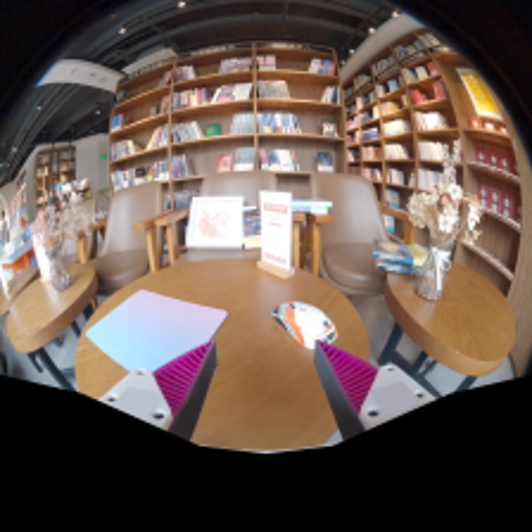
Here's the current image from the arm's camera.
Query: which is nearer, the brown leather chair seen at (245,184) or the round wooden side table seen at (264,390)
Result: The round wooden side table is closer.
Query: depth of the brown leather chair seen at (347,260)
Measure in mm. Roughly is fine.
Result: Its depth is about 878 millimeters.
